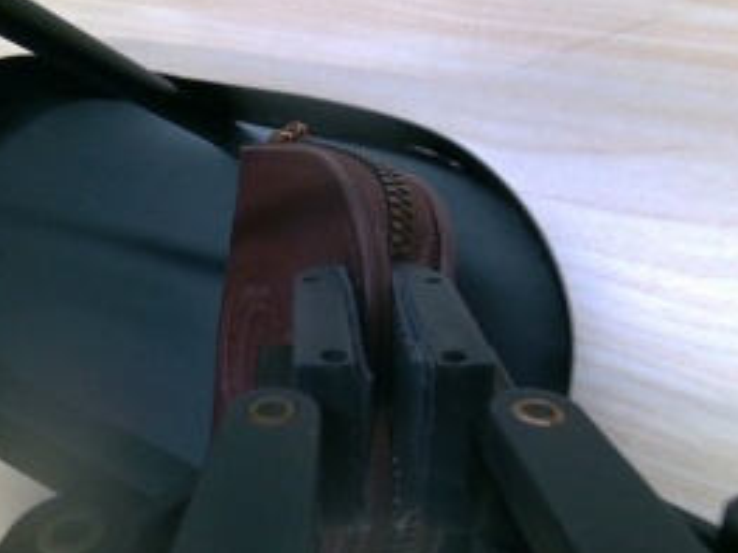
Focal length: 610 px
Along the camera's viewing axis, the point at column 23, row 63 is 242 millimetres out.
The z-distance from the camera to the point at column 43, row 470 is 233 millimetres.
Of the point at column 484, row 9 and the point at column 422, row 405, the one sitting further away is the point at column 484, row 9.
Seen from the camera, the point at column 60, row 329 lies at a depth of 248 millimetres.
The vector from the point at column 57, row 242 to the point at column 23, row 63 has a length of 76 millimetres.
